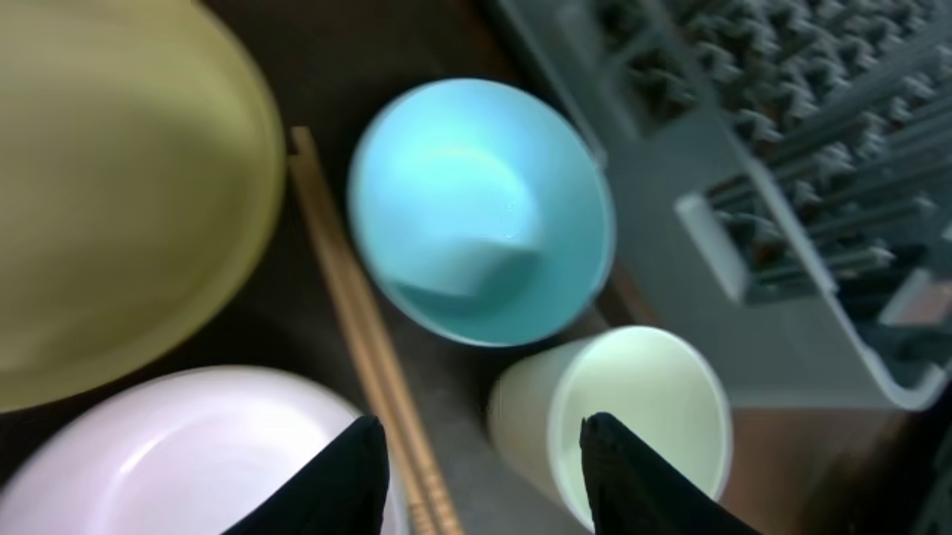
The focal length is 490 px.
Query: Compute the left/right, up/down and forward/back components of the move to the white bowl located at (177,461), in the hand frame. [centimeters]
Result: 11 centimetres to the left, 7 centimetres down, 6 centimetres forward.
Query: Side offset from my fingertips to the pale cup located at (640,401)? [centimeters]
Result: 7 centimetres to the right.
Query: Say how far the tool tip is from the chopsticks located at (350,283). [centimeters]
Result: 14 centimetres.
Query: If the hand keeps moving straight where it points, how far until the fingertips are level with the pale cup located at (640,401)? [centimeters]
Result: 8 centimetres.
